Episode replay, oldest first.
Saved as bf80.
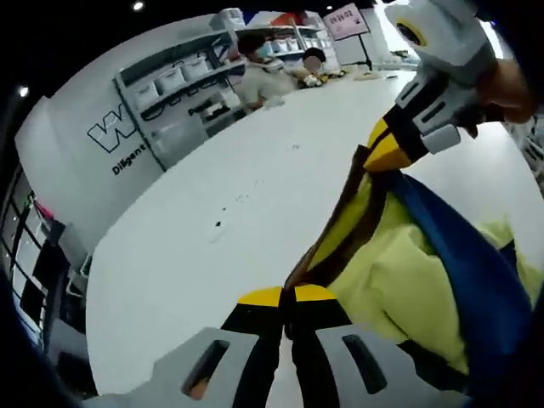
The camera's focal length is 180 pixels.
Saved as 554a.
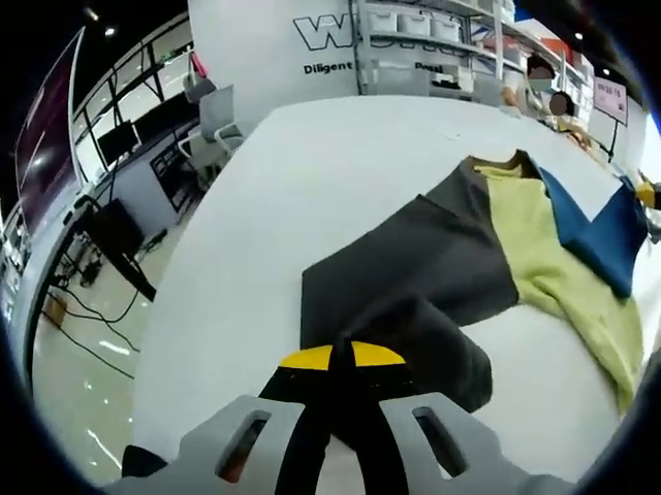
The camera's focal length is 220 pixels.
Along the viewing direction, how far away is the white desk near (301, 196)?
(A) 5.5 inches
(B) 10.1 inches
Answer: (B) 10.1 inches
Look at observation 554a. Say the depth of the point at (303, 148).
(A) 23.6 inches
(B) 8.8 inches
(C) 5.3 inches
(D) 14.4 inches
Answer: (D) 14.4 inches
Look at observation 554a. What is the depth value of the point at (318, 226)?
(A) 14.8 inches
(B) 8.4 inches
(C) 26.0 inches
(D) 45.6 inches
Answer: (B) 8.4 inches
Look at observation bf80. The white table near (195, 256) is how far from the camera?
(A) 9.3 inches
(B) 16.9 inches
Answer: (A) 9.3 inches
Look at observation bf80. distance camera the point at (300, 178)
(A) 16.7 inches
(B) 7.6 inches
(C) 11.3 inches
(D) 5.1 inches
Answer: (C) 11.3 inches
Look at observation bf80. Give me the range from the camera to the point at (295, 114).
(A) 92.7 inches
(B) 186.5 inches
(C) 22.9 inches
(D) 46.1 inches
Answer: (C) 22.9 inches
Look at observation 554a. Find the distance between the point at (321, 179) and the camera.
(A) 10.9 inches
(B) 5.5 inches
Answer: (A) 10.9 inches
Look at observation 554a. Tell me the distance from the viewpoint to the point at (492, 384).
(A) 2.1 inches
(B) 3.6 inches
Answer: (B) 3.6 inches
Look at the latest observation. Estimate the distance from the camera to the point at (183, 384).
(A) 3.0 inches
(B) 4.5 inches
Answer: (B) 4.5 inches
